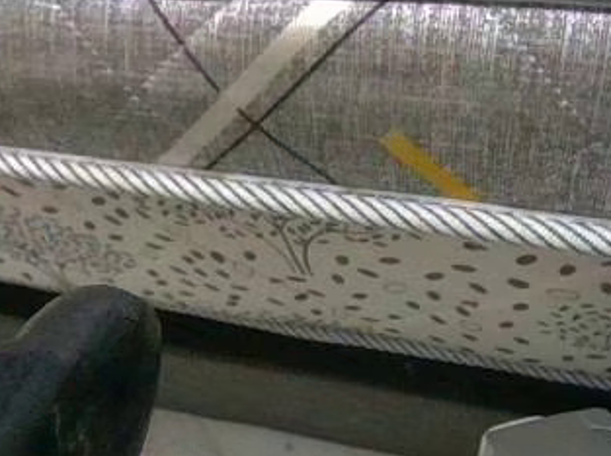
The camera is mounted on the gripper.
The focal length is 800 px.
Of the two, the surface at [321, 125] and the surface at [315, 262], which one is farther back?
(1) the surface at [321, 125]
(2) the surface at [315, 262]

(2) the surface at [315, 262]

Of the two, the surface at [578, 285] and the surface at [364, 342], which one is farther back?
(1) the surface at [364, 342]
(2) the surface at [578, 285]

(1) the surface at [364, 342]

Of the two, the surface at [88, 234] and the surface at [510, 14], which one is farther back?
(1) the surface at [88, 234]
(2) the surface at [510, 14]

(1) the surface at [88, 234]

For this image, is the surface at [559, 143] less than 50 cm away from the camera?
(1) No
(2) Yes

(2) Yes

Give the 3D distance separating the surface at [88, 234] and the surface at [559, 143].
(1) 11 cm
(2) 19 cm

(2) 19 cm

